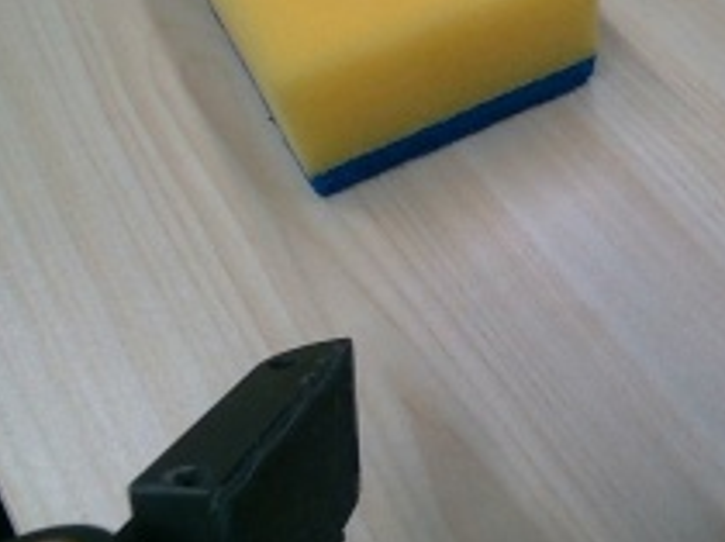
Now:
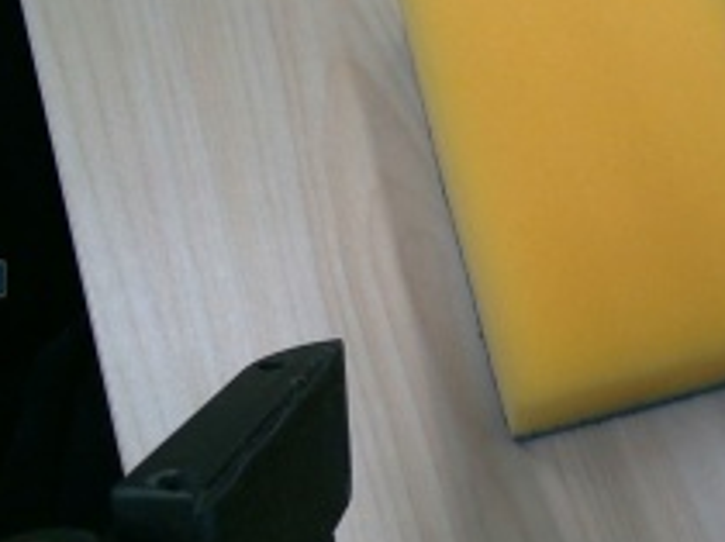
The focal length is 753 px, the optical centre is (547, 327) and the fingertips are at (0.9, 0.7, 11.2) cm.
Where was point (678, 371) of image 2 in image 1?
[443, 40]
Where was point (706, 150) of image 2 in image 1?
out of view
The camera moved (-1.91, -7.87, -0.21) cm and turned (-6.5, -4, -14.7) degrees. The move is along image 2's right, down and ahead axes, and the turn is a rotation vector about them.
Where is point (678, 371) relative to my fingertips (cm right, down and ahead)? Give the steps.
Match in image 1: (443, 40)
Lens distortion: small
Without the rotation = (443, 40) rotated by (6.5, 4, 14.7) degrees = (583, -72)
Disparity in y = -72 - 371 = -443 px
Pixels from centre = -72 - 327 = -399 px
Depth = (focal length * move down - pixels from centre * move ahead) / disparity = (753 * (-7.87) - (-399) * (-0.21)) / (-443) = (-5926.11 - 83.79) / (-443) = -6009.9 / (-443) = 13.6 cm
Right of the camera = (x - centre x) * depth / focal length = (678 - 547) * 13.6 / 753 = 2.4 cm
Down from the camera = (y - centre y) * depth / focal length = (371 - 327) * 13.6 / 753 = 0.8 cm
Offset = (right, down, depth) - fingertips = (2.4, 0.8, 13.6) - (0.9, 0.7, 11.2) = (1.5, 0.1, 2.4) cm
Would closing now pinch that exact spot? no
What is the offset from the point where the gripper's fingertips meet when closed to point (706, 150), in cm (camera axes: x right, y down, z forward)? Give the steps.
Match in image 1: out of view, so can't triangulate
Depth ~ 14.5 cm
Right of the camera = (x - centre x) * depth / focal length = (706 - 547) * 14.5 / 753 = 3.1 cm
Down from the camera = (y - centre y) * depth / focal length = (150 - 327) * 14.5 / 753 = -3.4 cm
Offset = (right, down, depth) - fingertips = (3.1, -3.4, 14.5) - (0.9, 0.7, 11.2) = (2.2, -4.1, 3.3) cm
Would closing now pinch that exact spot? no
